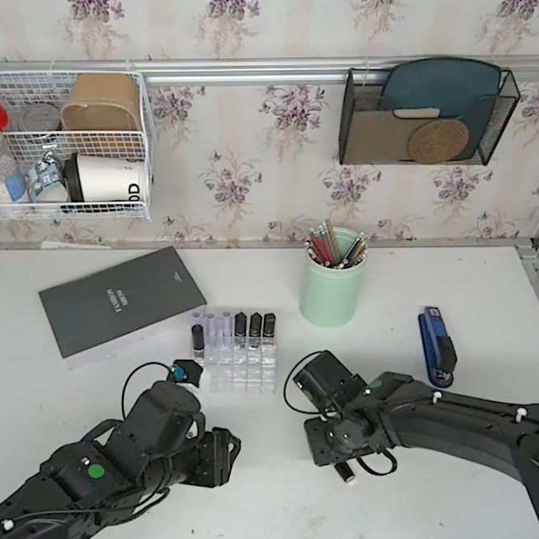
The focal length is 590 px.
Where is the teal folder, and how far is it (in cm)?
(450, 88), 94.4 cm
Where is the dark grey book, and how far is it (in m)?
(89, 311), 1.079 m
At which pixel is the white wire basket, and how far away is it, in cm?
(63, 142), 94.5 cm
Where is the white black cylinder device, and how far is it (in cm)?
(88, 177), 94.1 cm
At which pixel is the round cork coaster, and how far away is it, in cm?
(431, 142), 99.4 cm
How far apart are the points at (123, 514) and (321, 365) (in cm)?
30.2
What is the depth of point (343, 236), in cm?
105.1
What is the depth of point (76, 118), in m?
0.913
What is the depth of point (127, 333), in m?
1.036
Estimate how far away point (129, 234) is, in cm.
124.7
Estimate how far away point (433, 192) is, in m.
1.191
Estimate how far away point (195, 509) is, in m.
0.883
